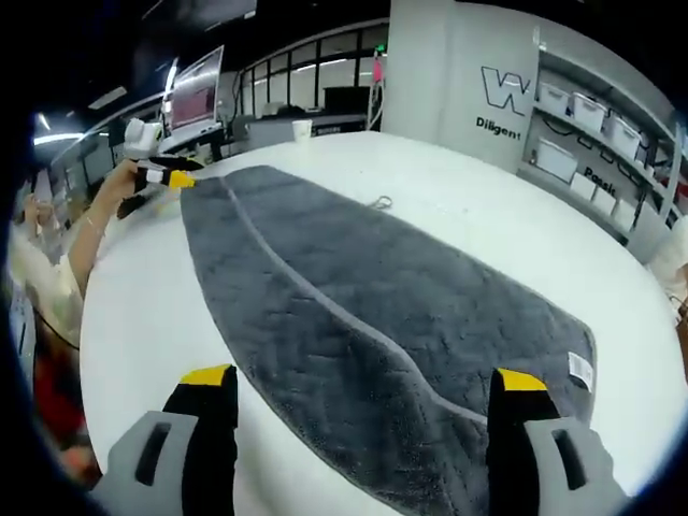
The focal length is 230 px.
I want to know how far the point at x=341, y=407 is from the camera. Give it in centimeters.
12.0 cm
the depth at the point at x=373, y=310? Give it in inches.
7.1 in
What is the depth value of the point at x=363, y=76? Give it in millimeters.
2626 mm
